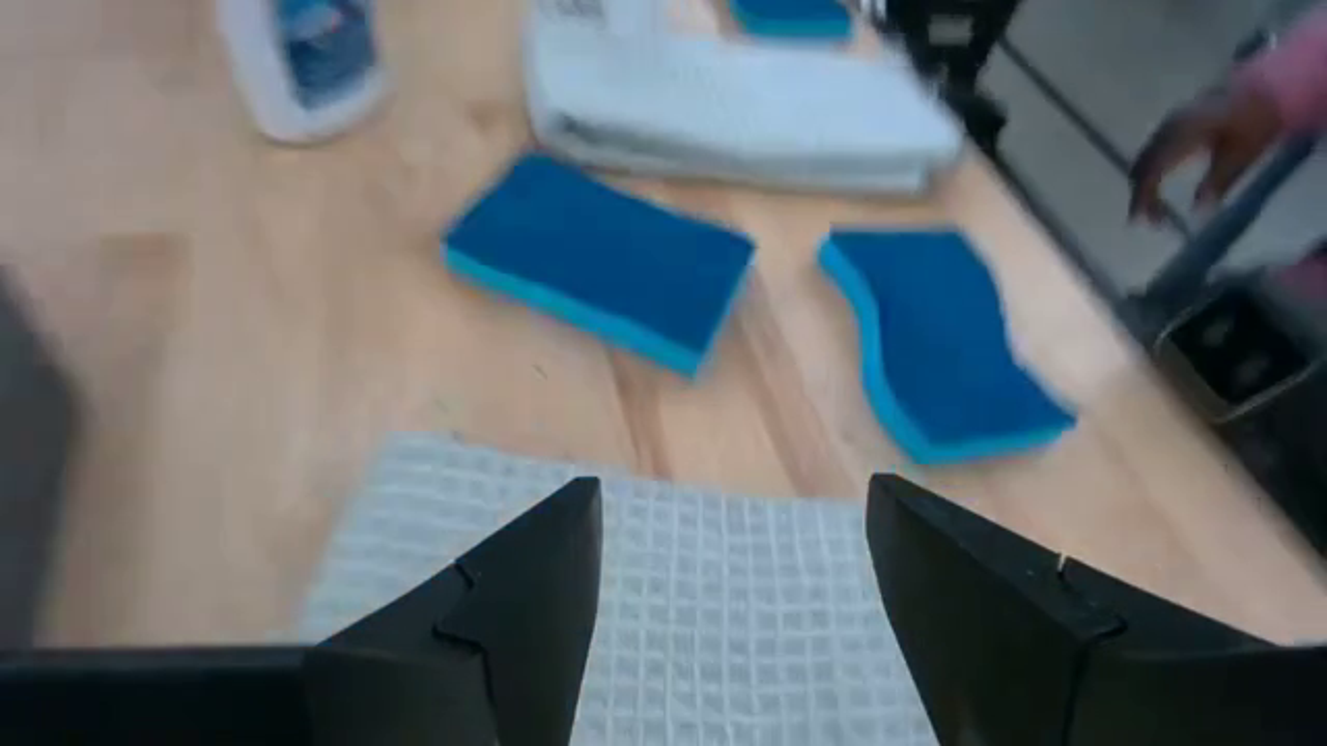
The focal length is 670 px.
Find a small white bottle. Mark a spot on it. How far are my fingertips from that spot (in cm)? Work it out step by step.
Where the fingertips would meet: pixel (731, 498), depth ≈ 11.0 cm
Small white bottle: pixel (301, 44), depth ≈ 24.8 cm
Ahead = object depth − fingertip depth = 24.8 − 11.0 = 13.8 cm
Right of the fingertips ≈ -14.7 cm
Down from the fingertips ≈ -14.5 cm
Distance = √(ahead² + right² + down²) = √(13.8² + (-14.7)² + (-14.5)²) = 24.8 cm
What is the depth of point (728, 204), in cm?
30.1
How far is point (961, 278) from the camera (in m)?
0.277
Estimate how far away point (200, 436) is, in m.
0.198
